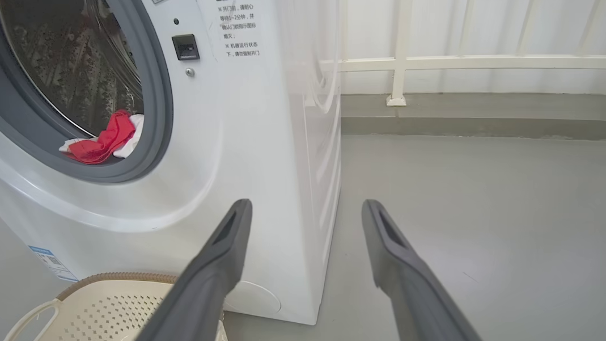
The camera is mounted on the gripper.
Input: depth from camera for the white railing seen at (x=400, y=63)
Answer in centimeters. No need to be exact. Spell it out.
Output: one hundred ten centimetres
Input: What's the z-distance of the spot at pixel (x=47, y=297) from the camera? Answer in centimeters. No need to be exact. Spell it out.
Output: fifty-eight centimetres
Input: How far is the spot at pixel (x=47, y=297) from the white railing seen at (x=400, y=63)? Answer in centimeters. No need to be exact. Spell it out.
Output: one hundred twenty-nine centimetres
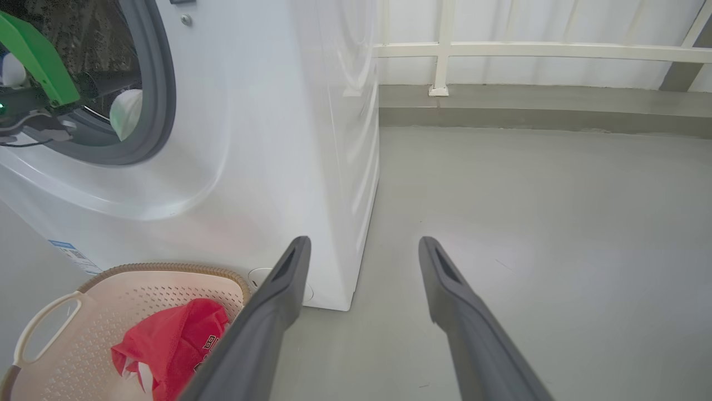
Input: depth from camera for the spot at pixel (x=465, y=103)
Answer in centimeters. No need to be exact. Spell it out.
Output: ninety-nine centimetres
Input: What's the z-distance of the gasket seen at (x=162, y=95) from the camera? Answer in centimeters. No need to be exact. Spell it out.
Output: twenty-six centimetres
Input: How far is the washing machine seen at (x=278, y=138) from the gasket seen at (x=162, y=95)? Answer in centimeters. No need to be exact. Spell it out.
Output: thirteen centimetres
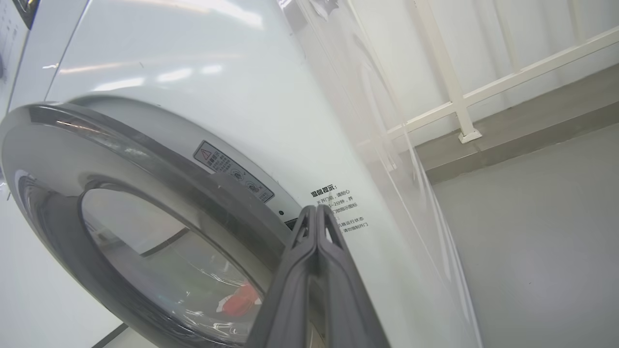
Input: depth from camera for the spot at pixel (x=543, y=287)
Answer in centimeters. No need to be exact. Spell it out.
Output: forty-seven centimetres
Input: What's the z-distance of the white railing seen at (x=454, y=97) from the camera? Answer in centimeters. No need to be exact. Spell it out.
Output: ninety-three centimetres
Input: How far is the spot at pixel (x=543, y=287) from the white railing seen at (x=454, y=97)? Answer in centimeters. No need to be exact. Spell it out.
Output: seventy-five centimetres
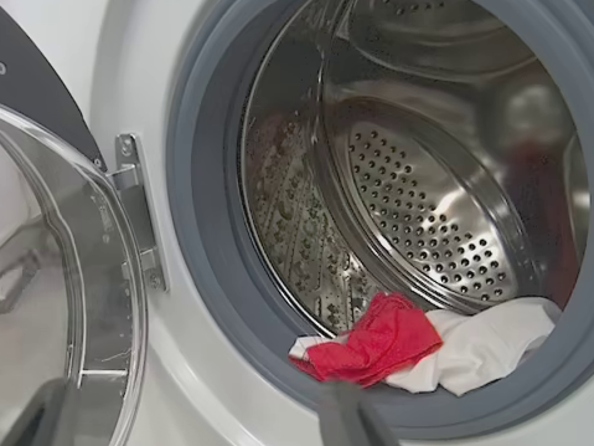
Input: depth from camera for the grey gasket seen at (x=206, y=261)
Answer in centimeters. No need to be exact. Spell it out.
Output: fifty-one centimetres
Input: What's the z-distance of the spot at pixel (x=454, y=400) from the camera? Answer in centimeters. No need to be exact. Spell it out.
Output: forty-two centimetres
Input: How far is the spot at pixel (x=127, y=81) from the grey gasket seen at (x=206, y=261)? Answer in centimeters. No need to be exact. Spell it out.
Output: sixteen centimetres
